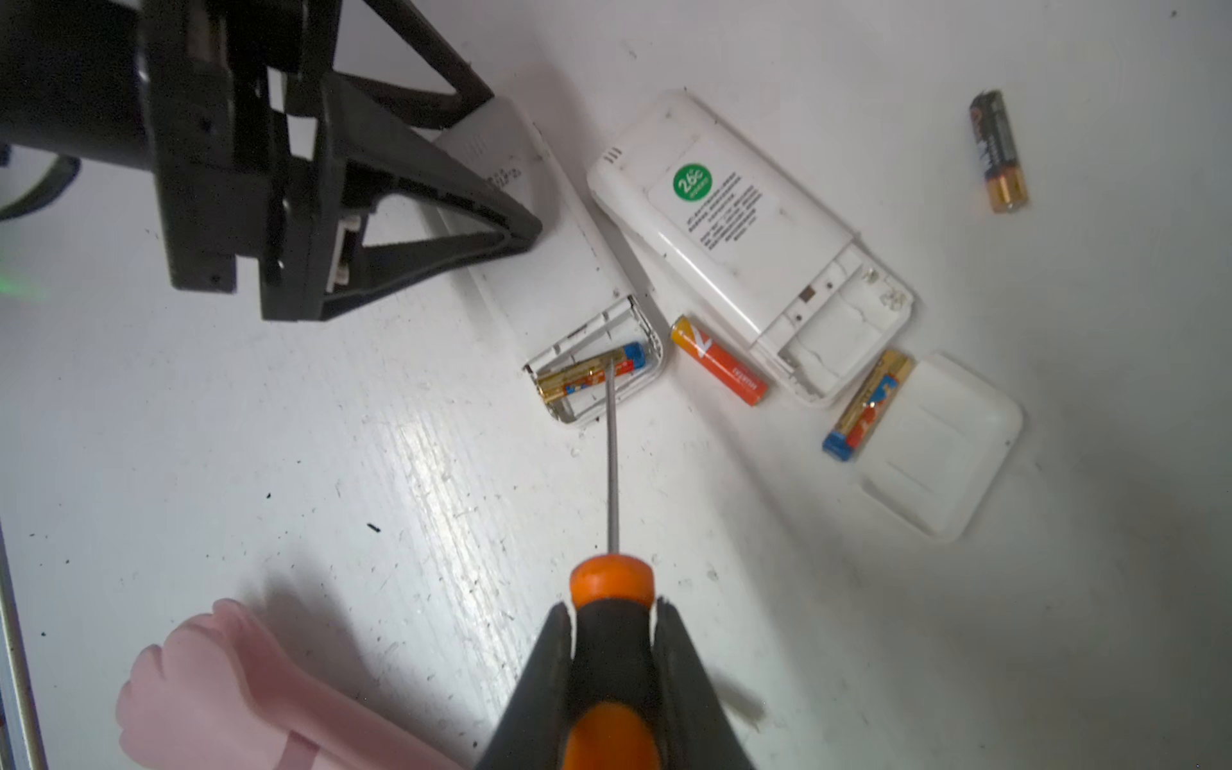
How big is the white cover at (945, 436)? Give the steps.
Physical size ≈ 5.7 cm
Edge pixels: (895, 515), (982, 378)
Apparent size = √((982 - 895)² + (515 - 378)²) = 162 px
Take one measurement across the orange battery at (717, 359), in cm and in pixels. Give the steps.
Physical size ≈ 4.2 cm
Edge pixels: (674, 324), (763, 398)
Apparent size = √((763 - 674)² + (398 - 324)²) = 116 px
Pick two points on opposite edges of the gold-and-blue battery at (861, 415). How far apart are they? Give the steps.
Physical size ≈ 4.4 cm
Edge pixels: (834, 456), (904, 353)
Apparent size = √((904 - 834)² + (456 - 353)²) = 125 px
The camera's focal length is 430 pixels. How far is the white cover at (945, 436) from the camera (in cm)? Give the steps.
Depth = focal length · physical size / apparent size = 430 · 5.7 / 162 = 15.1 cm
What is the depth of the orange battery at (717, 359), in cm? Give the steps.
Depth = focal length · physical size / apparent size = 430 · 4.2 / 116 = 15.6 cm
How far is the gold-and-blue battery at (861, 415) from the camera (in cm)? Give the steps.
Depth = focal length · physical size / apparent size = 430 · 4.4 / 125 = 15.1 cm
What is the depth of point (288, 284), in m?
0.12
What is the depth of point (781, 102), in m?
0.19
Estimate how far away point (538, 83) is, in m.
0.20
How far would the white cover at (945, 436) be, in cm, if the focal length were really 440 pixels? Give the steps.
Depth = focal length · physical size / apparent size = 440 · 5.7 / 162 = 15.5 cm
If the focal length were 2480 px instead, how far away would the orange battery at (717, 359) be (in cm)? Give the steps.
Depth = focal length · physical size / apparent size = 2480 · 4.2 / 116 = 89.8 cm
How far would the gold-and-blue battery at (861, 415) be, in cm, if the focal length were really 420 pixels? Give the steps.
Depth = focal length · physical size / apparent size = 420 · 4.4 / 125 = 14.8 cm
